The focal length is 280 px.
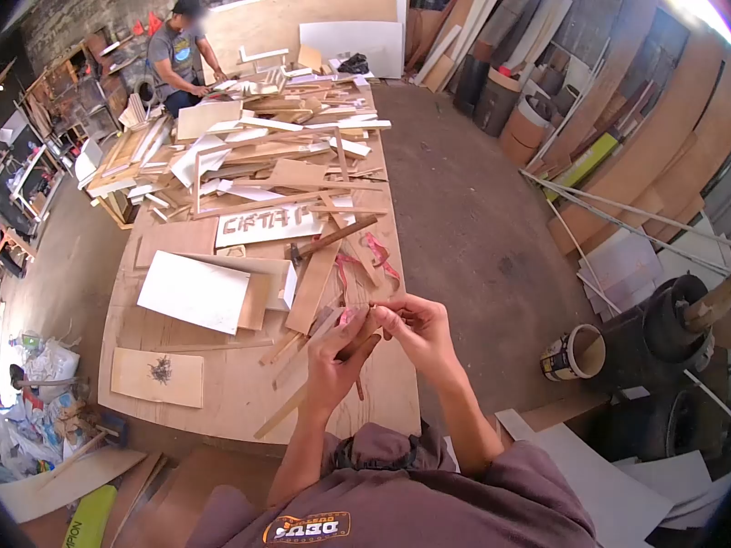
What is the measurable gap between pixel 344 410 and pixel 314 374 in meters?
0.459

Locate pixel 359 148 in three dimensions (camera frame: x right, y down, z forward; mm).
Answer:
(-23, -530, 1106)

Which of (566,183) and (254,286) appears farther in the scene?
(566,183)

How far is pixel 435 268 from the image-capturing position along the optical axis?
6.297 feet

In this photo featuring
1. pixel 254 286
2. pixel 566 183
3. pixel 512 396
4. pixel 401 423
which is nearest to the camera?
pixel 401 423

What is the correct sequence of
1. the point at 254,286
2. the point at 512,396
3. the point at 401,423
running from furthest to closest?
the point at 512,396, the point at 254,286, the point at 401,423

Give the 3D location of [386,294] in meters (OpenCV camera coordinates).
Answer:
(0.066, 0.064, 0.887)

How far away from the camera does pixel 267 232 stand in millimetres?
952

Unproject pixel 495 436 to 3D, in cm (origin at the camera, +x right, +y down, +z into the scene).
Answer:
(19.2, 24.3, 33.2)

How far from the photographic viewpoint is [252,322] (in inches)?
32.09

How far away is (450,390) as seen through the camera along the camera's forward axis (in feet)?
1.053

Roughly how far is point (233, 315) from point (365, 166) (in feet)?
2.603

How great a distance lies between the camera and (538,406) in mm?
1227

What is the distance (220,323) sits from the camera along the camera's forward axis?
771 millimetres

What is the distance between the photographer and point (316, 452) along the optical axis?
0.350m

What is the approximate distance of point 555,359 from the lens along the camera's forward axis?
1316 millimetres

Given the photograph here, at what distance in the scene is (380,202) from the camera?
1054 millimetres

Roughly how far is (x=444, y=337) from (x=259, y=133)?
115.4 cm

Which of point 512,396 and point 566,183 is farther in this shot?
point 566,183

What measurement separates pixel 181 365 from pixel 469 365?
1.450 m

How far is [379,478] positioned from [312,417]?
141 millimetres

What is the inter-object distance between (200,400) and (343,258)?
67.2 centimetres

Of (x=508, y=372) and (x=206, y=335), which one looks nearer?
(x=206, y=335)
